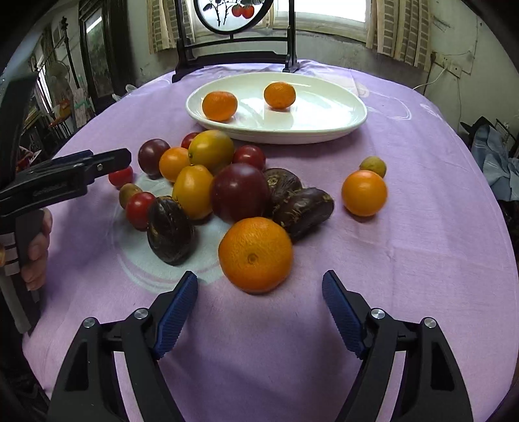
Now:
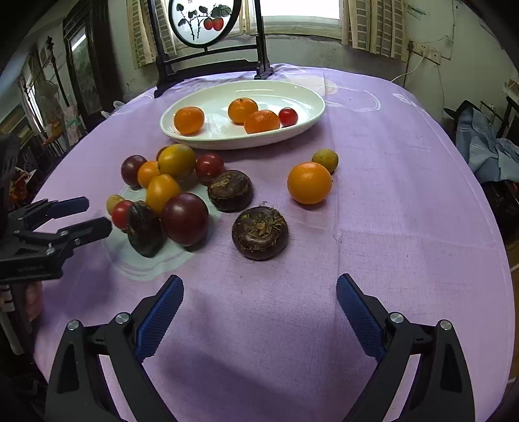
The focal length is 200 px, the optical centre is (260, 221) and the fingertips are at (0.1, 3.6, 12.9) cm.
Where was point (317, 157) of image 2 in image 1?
[367, 165]
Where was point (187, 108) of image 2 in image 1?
[219, 92]
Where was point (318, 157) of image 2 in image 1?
[367, 164]
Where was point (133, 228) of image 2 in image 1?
[156, 229]
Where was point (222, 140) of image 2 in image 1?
[260, 131]
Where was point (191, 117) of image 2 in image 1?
[224, 103]
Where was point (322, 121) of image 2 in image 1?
[361, 125]
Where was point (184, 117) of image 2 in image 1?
[215, 102]
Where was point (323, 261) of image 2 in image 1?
[378, 280]
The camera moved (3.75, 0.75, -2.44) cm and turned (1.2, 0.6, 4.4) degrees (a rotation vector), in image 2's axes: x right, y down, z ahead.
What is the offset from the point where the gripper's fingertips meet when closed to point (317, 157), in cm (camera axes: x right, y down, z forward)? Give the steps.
In image 1: (367, 165)
Lens distortion: too large to triangulate
Depth by eye: about 19.1 cm
Right of the camera: about 5.8 cm
Down from the camera: about -6.4 cm
Offset = (right, down, depth) - fingertips = (5.8, -6.4, 19.1) - (0.1, 3.6, 12.9) = (5.7, -10.0, 6.2) cm
Is that point where the fingertips would close? no
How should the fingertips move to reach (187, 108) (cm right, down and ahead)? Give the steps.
In image 1: (219, 92)
Lens distortion: too large to triangulate
Depth by eye: about 24.0 cm
Right of the camera: about -10.4 cm
Down from the camera: about -16.2 cm
Offset = (right, down, depth) - fingertips = (-10.4, -16.2, 24.0) - (0.1, 3.6, 12.9) = (-10.5, -19.8, 11.1) cm
Is that point where the fingertips would close? no
